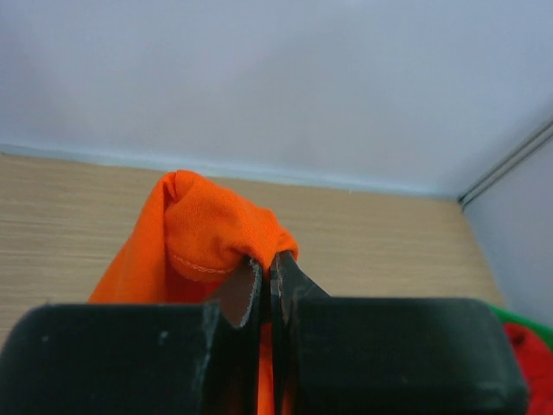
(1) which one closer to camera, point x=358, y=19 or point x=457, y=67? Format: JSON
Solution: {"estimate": "point x=358, y=19"}
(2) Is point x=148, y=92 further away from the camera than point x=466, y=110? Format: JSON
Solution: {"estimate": false}
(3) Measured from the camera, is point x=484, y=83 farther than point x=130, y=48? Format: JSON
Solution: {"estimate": true}
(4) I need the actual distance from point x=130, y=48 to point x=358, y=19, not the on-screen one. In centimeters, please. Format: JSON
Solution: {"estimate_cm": 37.1}
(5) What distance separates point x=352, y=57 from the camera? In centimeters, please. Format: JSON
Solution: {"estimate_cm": 59.0}
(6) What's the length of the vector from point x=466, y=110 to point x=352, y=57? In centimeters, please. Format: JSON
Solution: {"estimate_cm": 29.5}
